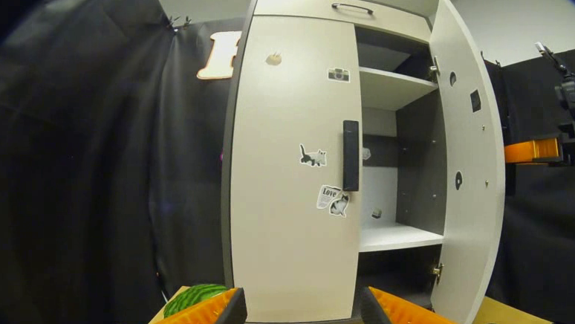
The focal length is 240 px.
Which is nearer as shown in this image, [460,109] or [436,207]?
[460,109]

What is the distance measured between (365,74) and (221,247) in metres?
0.788

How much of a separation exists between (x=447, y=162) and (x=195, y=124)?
0.814 m

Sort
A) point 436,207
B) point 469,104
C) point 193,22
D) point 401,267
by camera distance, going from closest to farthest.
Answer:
1. point 469,104
2. point 436,207
3. point 401,267
4. point 193,22

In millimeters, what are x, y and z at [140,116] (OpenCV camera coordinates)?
(-527, -201, 726)

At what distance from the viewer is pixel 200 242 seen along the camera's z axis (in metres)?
0.794

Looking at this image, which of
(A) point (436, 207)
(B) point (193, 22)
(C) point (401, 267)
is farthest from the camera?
(B) point (193, 22)

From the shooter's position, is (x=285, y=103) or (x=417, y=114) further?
(x=417, y=114)

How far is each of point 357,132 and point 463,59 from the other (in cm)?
33.0

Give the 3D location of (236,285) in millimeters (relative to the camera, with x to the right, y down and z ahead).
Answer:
(-104, 269, 396)

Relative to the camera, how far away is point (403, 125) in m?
0.701

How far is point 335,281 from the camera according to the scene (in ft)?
1.358

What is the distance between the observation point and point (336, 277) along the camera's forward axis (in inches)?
16.33

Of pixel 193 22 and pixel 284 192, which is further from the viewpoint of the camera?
pixel 193 22

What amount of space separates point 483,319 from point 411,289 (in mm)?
333

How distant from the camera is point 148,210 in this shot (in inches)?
30.23

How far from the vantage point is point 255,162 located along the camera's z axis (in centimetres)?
42.0

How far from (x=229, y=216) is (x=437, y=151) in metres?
0.517

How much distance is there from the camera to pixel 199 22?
2.998ft

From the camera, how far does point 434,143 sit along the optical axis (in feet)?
1.752

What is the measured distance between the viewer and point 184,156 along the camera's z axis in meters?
0.815

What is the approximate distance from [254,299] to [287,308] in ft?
0.242

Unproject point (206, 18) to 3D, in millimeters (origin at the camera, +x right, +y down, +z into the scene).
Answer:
(-411, -819, 923)
